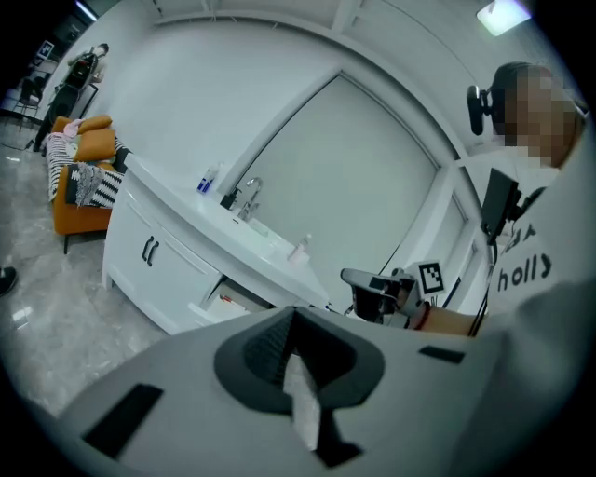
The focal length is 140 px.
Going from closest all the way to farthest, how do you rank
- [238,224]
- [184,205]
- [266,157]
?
[184,205]
[238,224]
[266,157]

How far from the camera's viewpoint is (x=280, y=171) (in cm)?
103.7

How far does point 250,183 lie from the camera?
2.273ft

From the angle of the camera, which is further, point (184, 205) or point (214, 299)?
point (214, 299)

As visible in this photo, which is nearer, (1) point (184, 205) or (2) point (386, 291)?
(2) point (386, 291)

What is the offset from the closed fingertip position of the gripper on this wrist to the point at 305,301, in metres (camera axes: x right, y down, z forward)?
(0.027, 0.180, 0.383)

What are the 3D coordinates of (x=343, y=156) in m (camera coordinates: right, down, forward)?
(0.398, -0.696, 1.065)

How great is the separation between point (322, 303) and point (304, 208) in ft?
2.598

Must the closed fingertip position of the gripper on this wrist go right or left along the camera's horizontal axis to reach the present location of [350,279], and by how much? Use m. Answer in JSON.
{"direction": "right", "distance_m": 0.088}

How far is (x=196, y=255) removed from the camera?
17.15 inches

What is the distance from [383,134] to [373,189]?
60.4cm

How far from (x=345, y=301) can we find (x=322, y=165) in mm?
1279

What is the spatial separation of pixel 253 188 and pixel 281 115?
61.3cm

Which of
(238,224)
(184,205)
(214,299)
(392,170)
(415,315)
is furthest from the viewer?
(392,170)

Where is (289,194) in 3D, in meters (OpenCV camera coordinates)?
(-0.058, -0.349, 1.072)

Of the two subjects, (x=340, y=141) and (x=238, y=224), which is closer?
(x=238, y=224)

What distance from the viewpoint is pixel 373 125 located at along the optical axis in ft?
3.402

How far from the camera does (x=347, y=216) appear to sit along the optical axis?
1.151 m

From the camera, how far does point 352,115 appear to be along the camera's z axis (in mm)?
1005

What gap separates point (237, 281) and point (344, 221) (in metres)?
0.970

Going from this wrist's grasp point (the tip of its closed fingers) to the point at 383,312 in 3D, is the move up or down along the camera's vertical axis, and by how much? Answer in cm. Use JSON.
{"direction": "down", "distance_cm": 9.1}

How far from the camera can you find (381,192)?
1.149 meters

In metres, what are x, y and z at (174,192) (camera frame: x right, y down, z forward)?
(-0.411, -0.156, 0.372)

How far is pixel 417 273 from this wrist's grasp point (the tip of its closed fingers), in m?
0.216

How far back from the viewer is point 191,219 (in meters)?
0.382

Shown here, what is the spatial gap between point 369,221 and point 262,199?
94.5cm

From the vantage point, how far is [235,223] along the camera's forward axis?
0.749m
